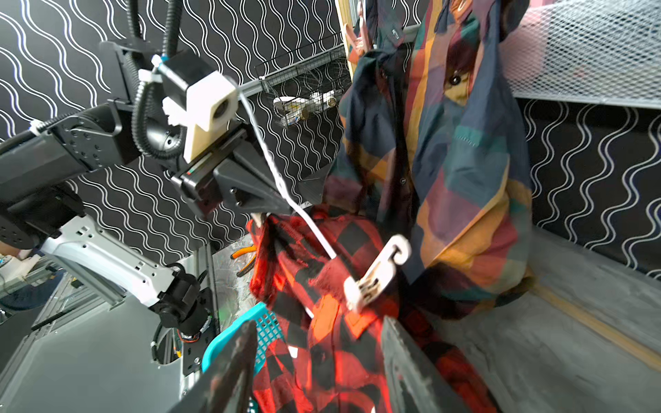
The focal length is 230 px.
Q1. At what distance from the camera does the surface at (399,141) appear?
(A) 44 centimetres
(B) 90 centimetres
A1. (A)

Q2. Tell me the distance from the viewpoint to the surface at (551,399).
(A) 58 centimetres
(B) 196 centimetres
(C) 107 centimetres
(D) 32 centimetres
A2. (D)

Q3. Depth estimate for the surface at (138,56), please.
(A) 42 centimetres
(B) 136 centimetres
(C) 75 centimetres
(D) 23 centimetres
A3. (D)

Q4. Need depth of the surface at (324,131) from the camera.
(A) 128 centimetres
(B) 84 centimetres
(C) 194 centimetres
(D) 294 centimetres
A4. (B)

